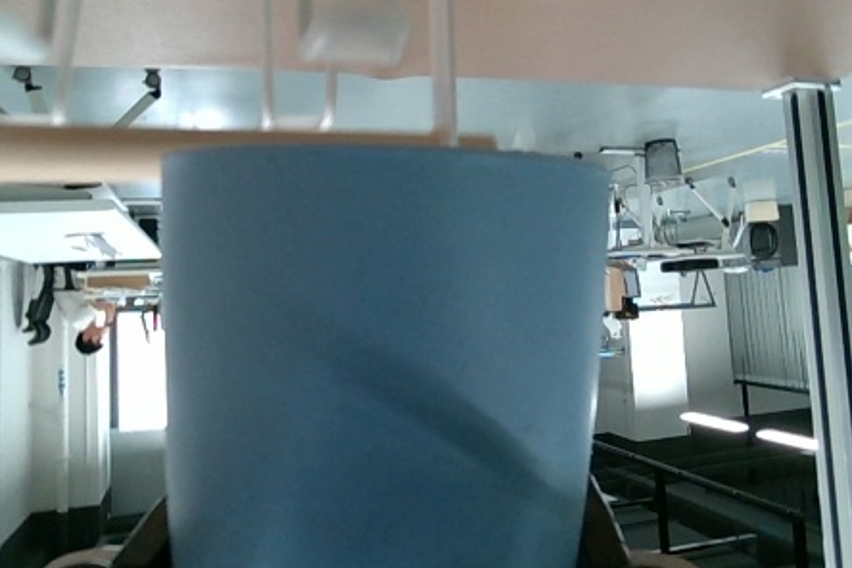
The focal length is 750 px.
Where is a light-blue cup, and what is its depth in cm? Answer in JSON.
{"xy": [384, 309], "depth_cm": 10.8}
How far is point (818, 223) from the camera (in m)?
0.81
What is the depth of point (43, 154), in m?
0.17
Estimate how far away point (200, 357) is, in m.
0.12
